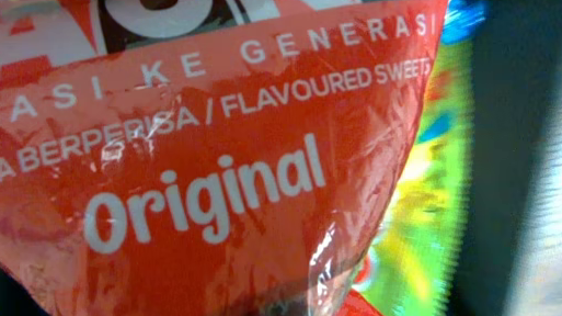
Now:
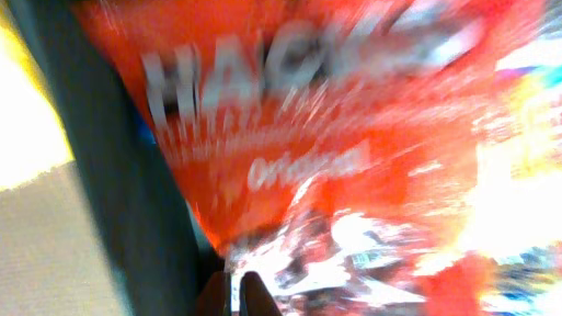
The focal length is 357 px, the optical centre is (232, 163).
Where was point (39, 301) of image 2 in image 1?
out of view
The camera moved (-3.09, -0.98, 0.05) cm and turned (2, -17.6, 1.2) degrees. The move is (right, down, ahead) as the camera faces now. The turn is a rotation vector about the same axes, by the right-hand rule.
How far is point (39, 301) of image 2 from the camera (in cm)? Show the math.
In image 1: out of view, so can't triangulate
Depth by eye ≈ 19.9 cm
